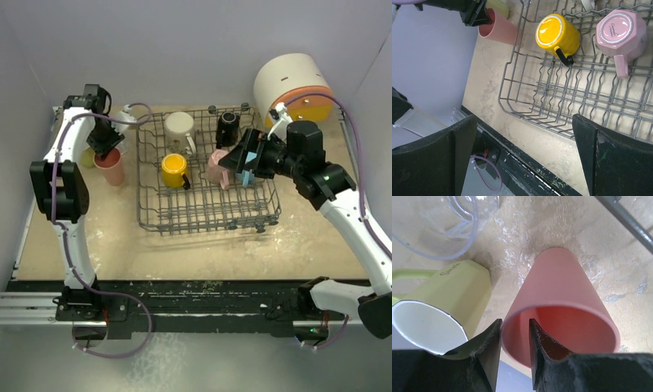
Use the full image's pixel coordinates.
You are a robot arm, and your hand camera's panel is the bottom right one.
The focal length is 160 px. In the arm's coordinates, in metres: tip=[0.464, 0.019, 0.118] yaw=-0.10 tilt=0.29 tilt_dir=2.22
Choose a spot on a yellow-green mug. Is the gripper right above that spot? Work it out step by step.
Yellow-green mug: at (453, 298)
Spot straight below the gripper: (515, 322)
Offset right in the image ≈ -0.064 m
Offset up in the image ≈ 0.014 m
Image right, in the arm's axes = (cos(yaw), sin(yaw)) = (cos(-0.10), sin(-0.10)) = (0.995, -0.100)
Image up, in the arm's axes = (-sin(yaw), cos(yaw)) = (0.100, 0.995)
Move = offset right × image right + offset up × image up = -0.064 × (0.995, -0.100) + 0.014 × (0.100, 0.995) = (-0.062, 0.020) m
New position = tip + move = (0.464, 0.019) + (-0.062, 0.020) = (0.402, 0.039) m
Length of the move = √((-0.062)² + 0.020²) = 0.065 m
Lined up (within 0.02 m)? 0.065 ≥ 0.02, so no
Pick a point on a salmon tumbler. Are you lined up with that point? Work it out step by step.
Salmon tumbler: at (563, 290)
Spot straight below the gripper: (515, 322)
Offset right in the image ≈ 0.036 m
Offset up in the image ≈ 0.050 m
Image right, in the arm's axes = (cos(yaw), sin(yaw)) = (cos(-0.10), sin(-0.10)) = (0.995, -0.100)
Image up, in the arm's axes = (-sin(yaw), cos(yaw)) = (0.100, 0.995)
Move = offset right × image right + offset up × image up = 0.036 × (0.995, -0.100) + 0.050 × (0.100, 0.995) = (0.041, 0.046) m
New position = tip + move = (0.464, 0.019) + (0.041, 0.046) = (0.505, 0.065) m
Length of the move = √(0.041² + 0.046²) = 0.062 m
Lined up (within 0.02 m)? 0.062 ≥ 0.02, so no
